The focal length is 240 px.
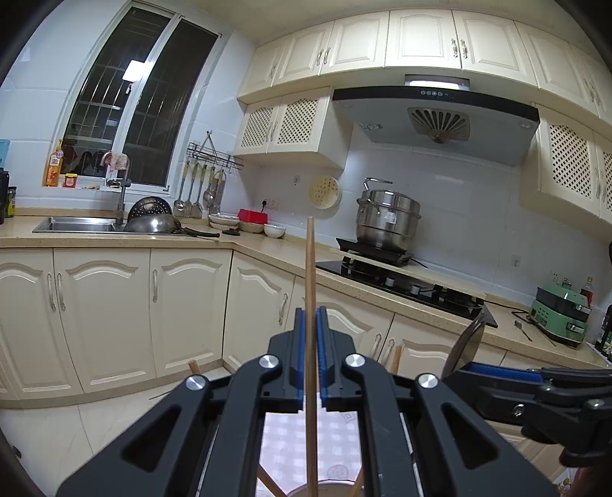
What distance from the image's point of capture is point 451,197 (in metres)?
1.057

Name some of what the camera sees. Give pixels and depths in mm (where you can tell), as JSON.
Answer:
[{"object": "steel pot", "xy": [388, 215], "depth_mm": 904}, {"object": "green appliance", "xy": [560, 317]}, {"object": "single upright wooden chopstick", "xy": [311, 306], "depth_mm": 122}]

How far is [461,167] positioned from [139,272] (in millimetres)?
1607

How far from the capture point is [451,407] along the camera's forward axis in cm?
5.0

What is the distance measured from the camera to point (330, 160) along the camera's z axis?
4.237 feet

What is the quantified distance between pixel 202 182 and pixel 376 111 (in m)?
1.179

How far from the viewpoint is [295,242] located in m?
1.589

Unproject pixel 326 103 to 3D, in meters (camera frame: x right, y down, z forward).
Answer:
(0.102, -0.844, 1.108)

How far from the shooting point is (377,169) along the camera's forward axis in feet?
4.242

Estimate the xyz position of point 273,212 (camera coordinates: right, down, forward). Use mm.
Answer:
(-267, -331, 1756)

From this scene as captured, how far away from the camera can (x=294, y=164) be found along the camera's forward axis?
5.098ft

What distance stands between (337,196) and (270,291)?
75.3 cm

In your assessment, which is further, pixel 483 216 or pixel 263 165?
pixel 263 165

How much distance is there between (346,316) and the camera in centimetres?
79.7

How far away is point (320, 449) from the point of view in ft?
0.732

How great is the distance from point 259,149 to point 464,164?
4.101 feet

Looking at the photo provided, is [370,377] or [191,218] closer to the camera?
[370,377]

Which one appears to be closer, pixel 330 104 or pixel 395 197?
pixel 395 197
